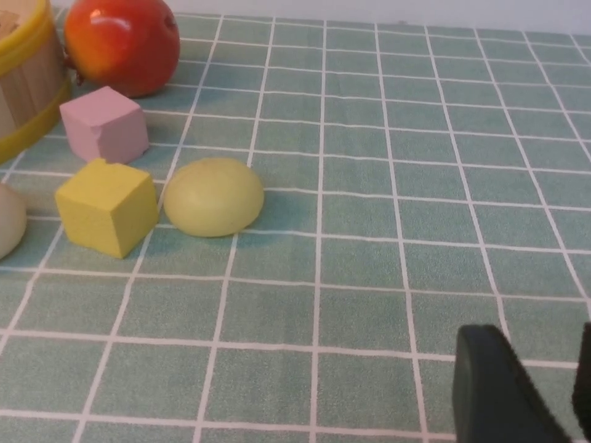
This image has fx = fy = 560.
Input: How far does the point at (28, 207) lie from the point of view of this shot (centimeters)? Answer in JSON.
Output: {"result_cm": 33.9}
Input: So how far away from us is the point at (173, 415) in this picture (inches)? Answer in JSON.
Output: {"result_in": 9.5}
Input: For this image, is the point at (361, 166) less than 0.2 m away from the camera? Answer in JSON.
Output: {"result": false}
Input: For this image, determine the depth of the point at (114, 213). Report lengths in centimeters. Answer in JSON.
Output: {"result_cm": 28.9}
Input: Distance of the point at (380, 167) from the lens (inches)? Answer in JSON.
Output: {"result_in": 15.1}
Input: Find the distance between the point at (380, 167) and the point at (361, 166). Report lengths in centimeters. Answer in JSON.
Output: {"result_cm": 1.3}
